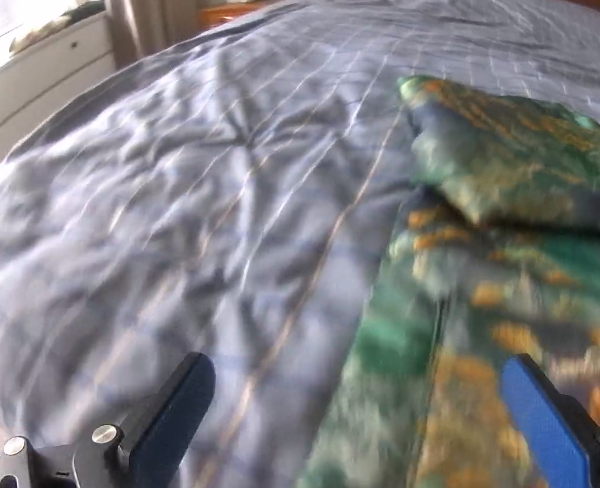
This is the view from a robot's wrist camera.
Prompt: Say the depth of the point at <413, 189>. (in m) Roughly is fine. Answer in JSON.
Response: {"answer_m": 0.30}

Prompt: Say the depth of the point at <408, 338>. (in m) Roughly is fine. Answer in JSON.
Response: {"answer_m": 0.18}

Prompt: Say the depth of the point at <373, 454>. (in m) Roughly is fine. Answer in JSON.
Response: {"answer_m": 0.13}

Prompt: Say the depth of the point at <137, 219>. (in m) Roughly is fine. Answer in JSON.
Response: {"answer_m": 0.29}

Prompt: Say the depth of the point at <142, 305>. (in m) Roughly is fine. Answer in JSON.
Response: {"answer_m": 0.23}

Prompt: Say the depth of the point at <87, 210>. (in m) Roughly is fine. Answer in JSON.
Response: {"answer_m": 0.31}

